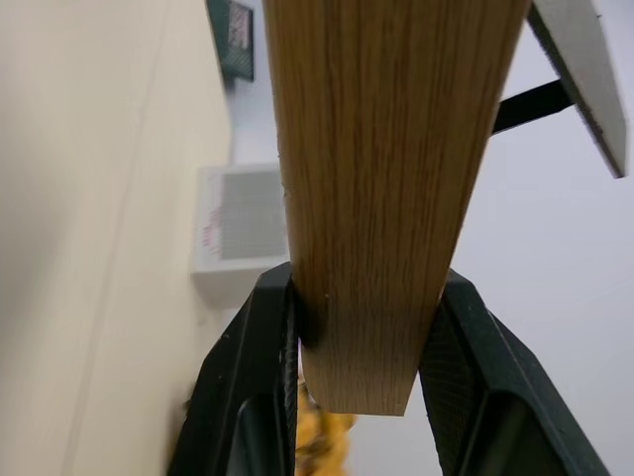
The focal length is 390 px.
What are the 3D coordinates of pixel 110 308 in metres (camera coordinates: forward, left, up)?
(0.259, 0.137, -0.048)

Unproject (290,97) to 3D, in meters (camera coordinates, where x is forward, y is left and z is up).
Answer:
(0.054, 0.003, 0.019)

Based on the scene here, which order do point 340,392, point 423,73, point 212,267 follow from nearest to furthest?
point 423,73 → point 340,392 → point 212,267

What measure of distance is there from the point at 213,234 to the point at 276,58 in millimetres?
434

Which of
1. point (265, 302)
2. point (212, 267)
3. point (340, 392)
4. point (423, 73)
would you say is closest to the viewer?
point (423, 73)

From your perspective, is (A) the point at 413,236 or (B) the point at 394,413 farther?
(B) the point at 394,413

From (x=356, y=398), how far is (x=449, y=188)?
0.222 ft

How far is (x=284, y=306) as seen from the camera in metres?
0.072

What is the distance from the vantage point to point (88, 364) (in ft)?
0.746

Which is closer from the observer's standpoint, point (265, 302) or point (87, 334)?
point (265, 302)

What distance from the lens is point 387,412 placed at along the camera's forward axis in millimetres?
108

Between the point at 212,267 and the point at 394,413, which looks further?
the point at 212,267

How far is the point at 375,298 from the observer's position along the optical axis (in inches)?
2.85

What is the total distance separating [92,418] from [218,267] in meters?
0.233

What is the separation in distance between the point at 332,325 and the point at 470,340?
0.089 feet

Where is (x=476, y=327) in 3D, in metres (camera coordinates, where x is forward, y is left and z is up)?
(0.066, -0.028, -0.015)

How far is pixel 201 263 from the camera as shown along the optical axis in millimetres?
448

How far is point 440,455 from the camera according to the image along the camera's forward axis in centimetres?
7.4

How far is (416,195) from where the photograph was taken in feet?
0.195

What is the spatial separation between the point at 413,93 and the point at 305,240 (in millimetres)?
29

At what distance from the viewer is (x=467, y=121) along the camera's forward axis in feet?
0.175

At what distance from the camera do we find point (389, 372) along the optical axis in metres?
0.091
